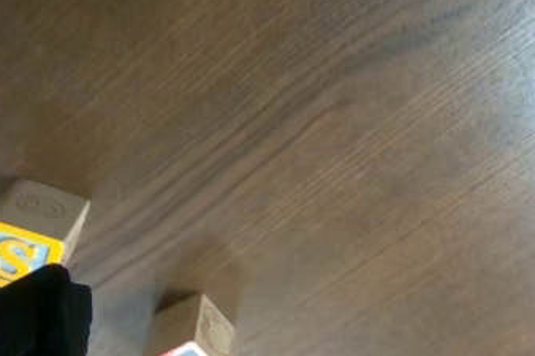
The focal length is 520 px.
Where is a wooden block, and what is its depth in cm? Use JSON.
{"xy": [185, 355], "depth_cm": 22.2}
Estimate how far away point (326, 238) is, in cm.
24.3
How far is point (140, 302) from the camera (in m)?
0.246
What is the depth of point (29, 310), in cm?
7.7
